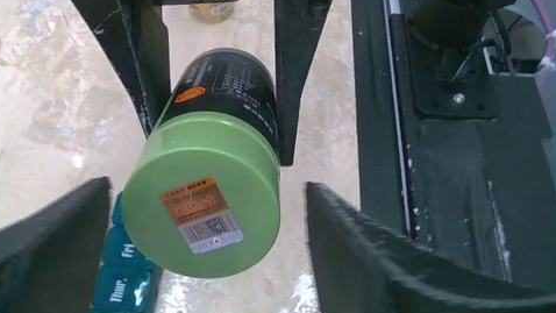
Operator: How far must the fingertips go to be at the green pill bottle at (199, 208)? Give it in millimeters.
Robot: 11 mm.
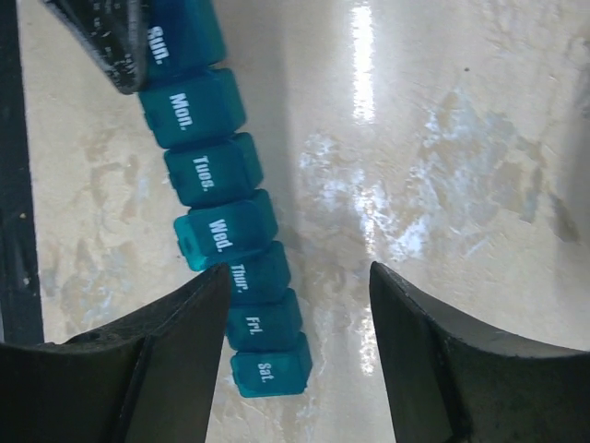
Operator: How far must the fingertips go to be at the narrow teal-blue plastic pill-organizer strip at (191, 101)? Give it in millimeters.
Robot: 85 mm.
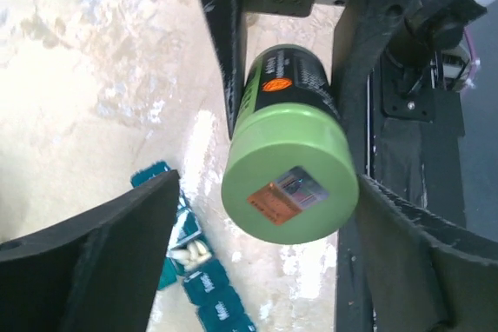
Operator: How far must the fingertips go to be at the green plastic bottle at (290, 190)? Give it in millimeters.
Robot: 32 mm.
